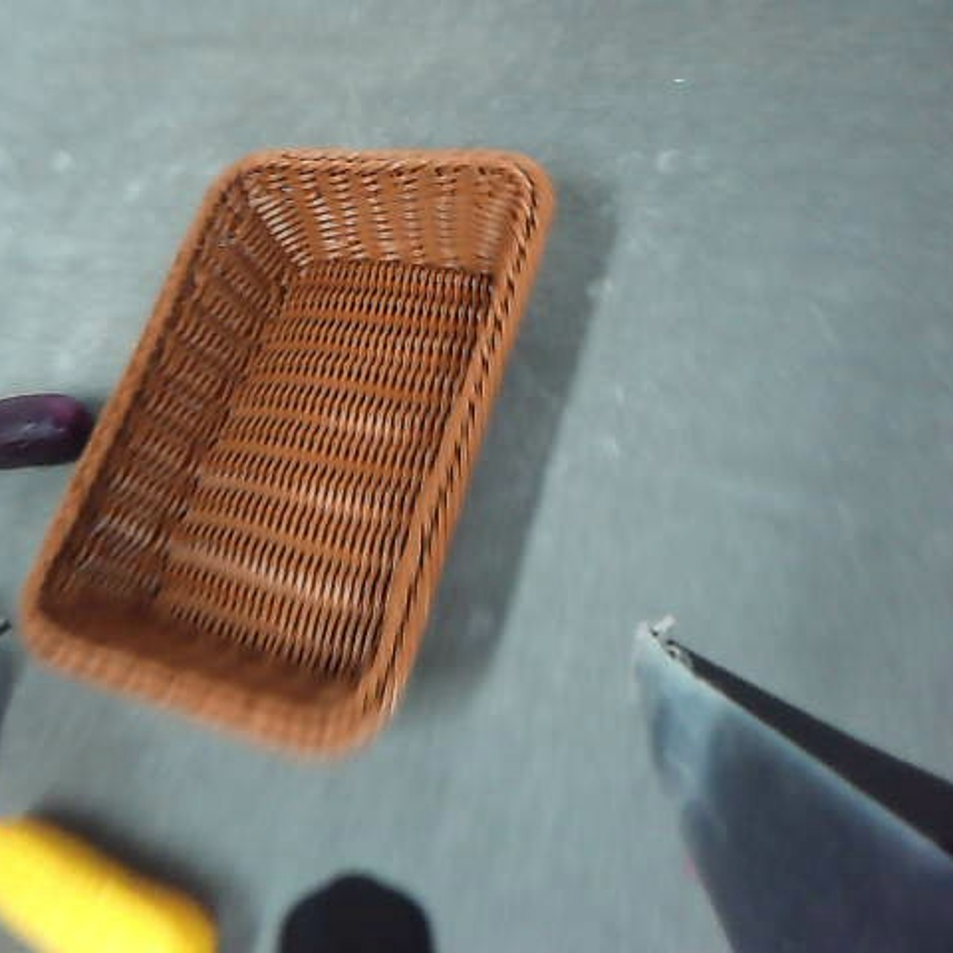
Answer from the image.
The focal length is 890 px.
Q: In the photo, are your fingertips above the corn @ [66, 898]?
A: yes
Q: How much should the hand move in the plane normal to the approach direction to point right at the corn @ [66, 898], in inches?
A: left 4.6, then down 9.0
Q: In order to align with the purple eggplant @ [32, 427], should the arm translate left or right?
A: left
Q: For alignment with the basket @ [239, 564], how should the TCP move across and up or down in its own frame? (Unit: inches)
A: left 2.0, then down 5.1
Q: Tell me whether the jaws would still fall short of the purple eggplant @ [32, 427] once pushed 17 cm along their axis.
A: yes
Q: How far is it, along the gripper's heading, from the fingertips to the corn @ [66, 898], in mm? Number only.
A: 170
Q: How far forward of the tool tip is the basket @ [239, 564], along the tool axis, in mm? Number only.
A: 280
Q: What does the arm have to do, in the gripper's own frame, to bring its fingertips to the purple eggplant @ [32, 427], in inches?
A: left 6.8, then down 3.3, then forward 14.1
